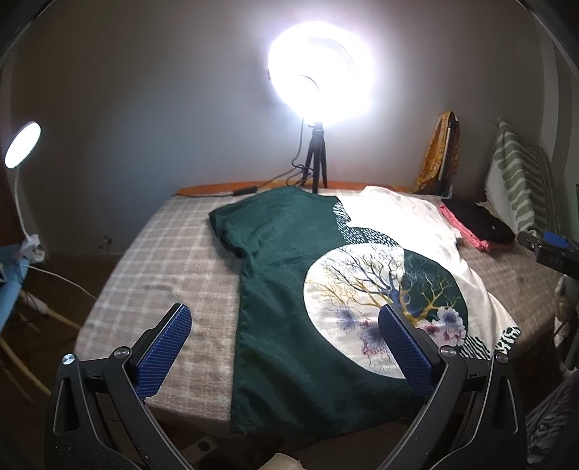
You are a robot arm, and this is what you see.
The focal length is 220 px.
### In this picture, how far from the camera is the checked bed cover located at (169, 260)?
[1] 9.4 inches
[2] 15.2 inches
[2]

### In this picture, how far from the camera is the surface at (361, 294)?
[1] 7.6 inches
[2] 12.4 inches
[2]

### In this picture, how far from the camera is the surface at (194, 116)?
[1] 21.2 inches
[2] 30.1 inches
[1]

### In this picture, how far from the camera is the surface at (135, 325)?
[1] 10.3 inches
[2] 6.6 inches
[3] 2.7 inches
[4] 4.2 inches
[1]

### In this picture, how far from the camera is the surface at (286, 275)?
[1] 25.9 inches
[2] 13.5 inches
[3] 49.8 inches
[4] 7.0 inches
[2]

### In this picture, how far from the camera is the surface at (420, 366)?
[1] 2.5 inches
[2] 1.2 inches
[1]

